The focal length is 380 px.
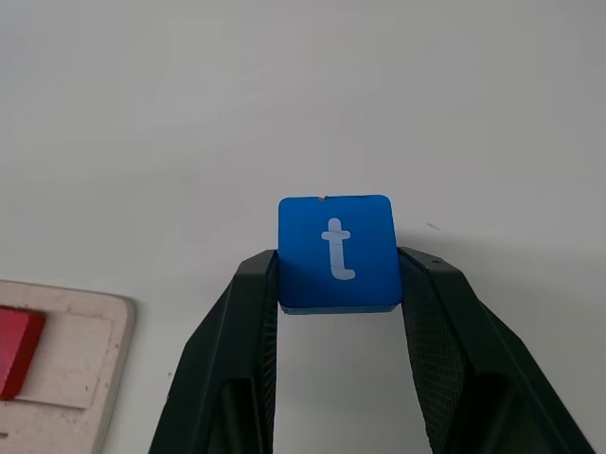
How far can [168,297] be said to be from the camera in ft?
0.504

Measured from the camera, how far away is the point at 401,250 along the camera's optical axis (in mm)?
100

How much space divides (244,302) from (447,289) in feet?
0.128

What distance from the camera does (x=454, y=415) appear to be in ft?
0.209

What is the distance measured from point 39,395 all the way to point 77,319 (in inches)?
1.14

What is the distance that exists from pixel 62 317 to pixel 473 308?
0.150 m

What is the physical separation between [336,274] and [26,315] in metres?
0.125

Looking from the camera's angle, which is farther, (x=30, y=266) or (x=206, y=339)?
(x=30, y=266)

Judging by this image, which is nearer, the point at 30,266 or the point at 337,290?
the point at 337,290

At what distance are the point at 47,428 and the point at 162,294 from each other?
60 millimetres

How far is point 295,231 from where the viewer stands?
0.101 metres

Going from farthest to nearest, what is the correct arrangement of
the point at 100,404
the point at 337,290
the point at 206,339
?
the point at 100,404 → the point at 337,290 → the point at 206,339

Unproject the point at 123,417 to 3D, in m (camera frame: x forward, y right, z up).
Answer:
(0.138, -0.064, -0.071)

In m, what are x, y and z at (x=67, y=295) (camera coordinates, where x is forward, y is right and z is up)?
(0.150, -0.093, -0.028)

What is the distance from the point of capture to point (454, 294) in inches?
2.79

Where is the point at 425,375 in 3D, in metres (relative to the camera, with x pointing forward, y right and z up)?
(0.076, 0.026, -0.031)

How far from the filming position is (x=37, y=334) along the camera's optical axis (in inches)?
5.64

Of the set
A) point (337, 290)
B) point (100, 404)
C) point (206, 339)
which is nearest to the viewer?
point (206, 339)

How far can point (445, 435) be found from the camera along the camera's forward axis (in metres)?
0.067

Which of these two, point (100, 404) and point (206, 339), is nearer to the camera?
point (206, 339)

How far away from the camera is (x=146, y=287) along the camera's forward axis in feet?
0.510

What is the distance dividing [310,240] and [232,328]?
0.039m

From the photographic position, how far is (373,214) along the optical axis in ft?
0.334
